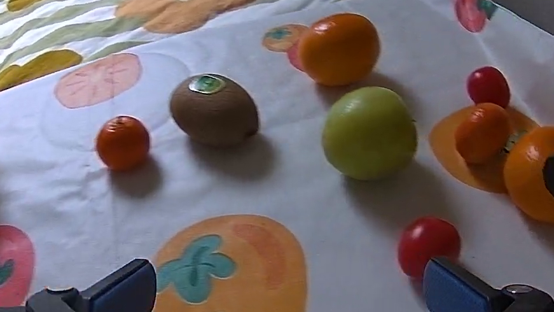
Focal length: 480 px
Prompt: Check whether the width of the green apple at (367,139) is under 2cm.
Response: no

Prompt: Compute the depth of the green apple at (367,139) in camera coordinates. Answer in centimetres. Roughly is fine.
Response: 26cm

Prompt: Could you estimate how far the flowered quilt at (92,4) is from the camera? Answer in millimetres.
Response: 938mm

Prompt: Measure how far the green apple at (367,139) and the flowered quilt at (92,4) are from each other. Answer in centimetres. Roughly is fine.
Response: 89cm

